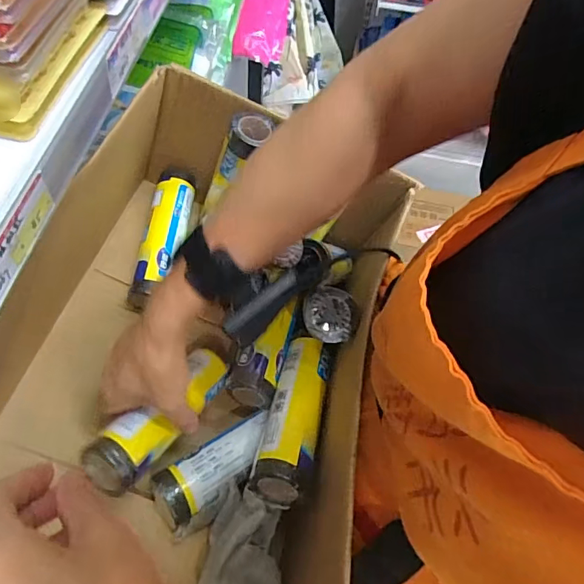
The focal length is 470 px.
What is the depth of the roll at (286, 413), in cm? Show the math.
Endpoints: (320, 341), (272, 505)
Real size: about 16.3 cm
Size in the image = sqrt((320 - 272)^2 + (505 - 341)^2) = 171 px
Distance = focal length * real size / size in the image = 470 * 16.3 / 171 = 44.8 cm
